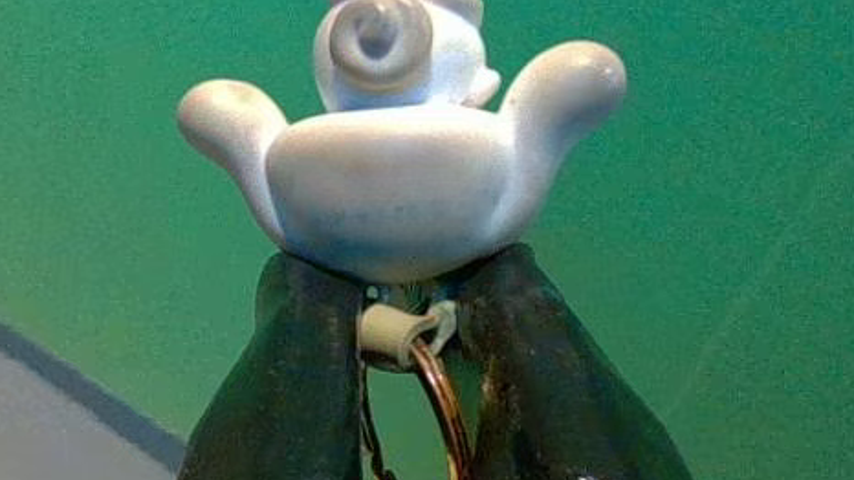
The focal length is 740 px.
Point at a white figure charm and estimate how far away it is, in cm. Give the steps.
Pixel: (391, 189)
Edges: (330, 11), (518, 236)
Size in the image = √((518 - 330)² + (236 - 11)²) = 293 px
Real size ≈ 3.3 cm
Distance from the camera = focal length · real size / size in the image = 740 · 3.3 / 293 = 8.3 cm
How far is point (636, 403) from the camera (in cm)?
6.9
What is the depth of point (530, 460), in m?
0.064
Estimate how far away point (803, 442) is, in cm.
17.5
